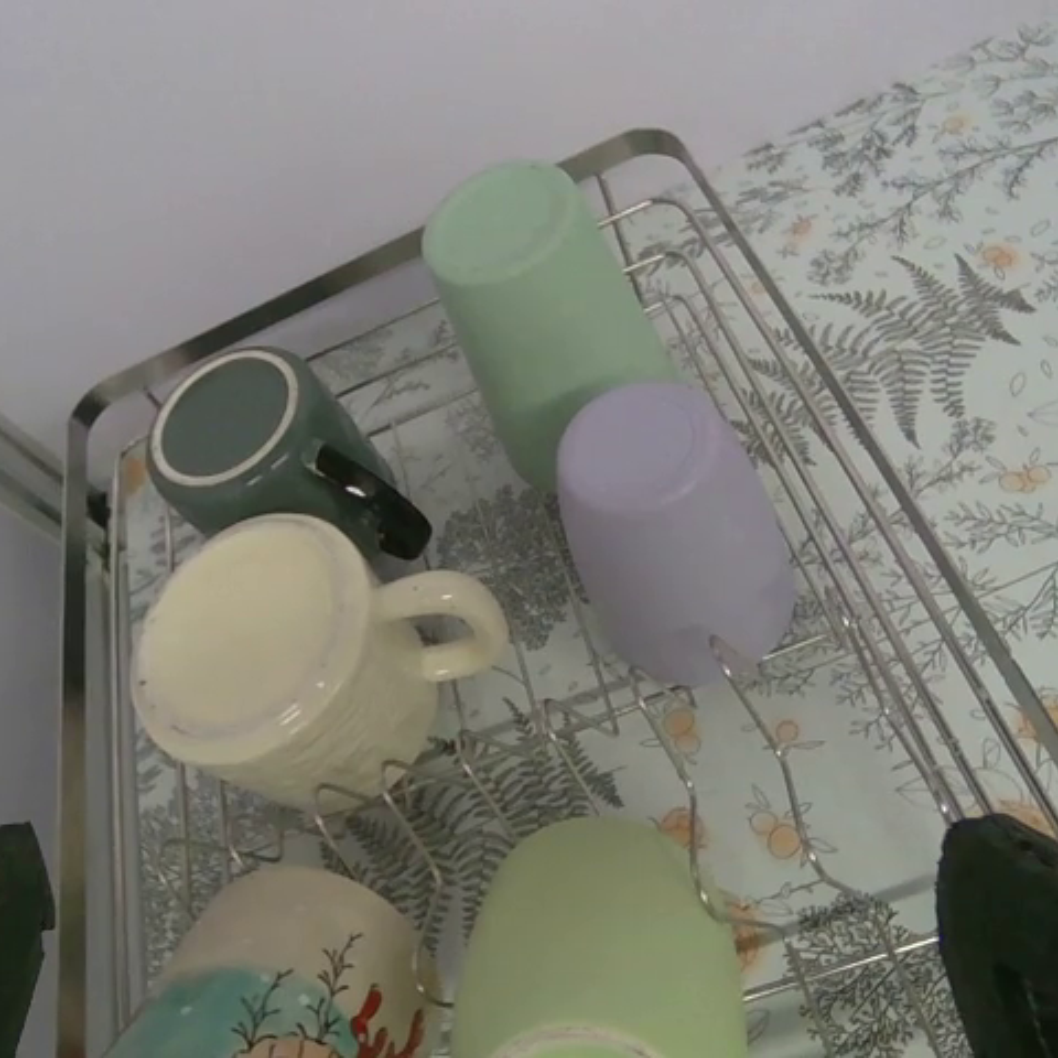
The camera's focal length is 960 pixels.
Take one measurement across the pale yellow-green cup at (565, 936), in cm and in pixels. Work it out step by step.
Actual span ~ 7.4 cm
Opposite edges: (470, 936), (732, 936)
Span in pixels = 732 - 470 = 262 px
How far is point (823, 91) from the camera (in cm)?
51.6
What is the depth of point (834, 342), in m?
0.454
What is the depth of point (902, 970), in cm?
32.1
